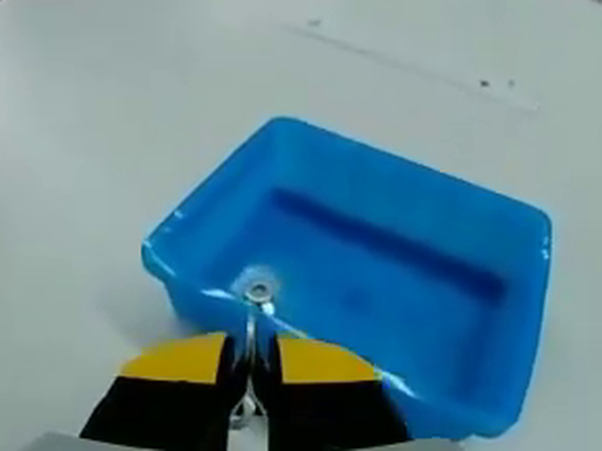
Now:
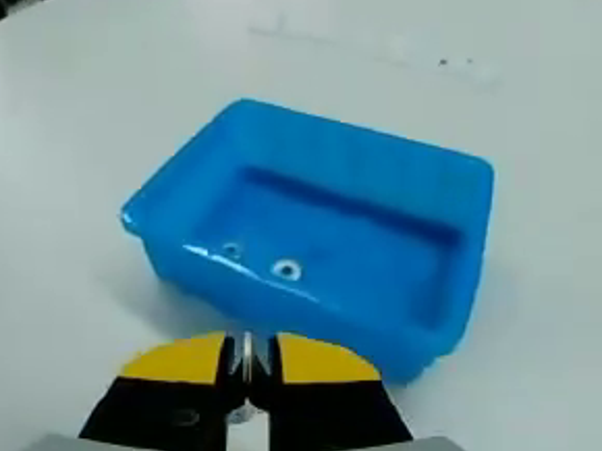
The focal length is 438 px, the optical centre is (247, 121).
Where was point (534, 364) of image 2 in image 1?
[564, 425]
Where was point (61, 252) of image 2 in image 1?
[67, 274]
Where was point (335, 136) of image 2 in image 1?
[384, 169]
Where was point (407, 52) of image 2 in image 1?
[446, 70]
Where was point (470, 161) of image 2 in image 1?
[528, 210]
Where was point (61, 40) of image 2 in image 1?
[76, 24]
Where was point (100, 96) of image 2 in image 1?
[117, 92]
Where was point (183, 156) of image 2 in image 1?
[215, 183]
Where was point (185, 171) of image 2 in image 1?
[216, 199]
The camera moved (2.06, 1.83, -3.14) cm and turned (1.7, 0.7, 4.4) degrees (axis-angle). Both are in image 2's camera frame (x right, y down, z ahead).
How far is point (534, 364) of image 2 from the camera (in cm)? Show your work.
Same point in image 1: (564, 425)
Lens distortion: too large to triangulate
Depth by eye ≈ 16.3 cm
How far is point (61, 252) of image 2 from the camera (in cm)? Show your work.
Same point in image 1: (67, 274)
Lens distortion: too large to triangulate
Depth by eye ≈ 25.4 cm
